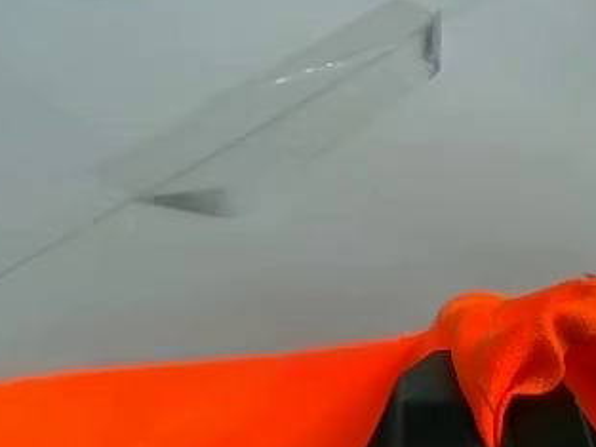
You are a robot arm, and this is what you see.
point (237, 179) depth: 27 cm
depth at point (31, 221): 26 cm
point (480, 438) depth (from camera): 7 cm
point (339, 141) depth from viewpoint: 28 cm
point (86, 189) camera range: 27 cm
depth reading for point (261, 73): 32 cm
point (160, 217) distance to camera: 26 cm
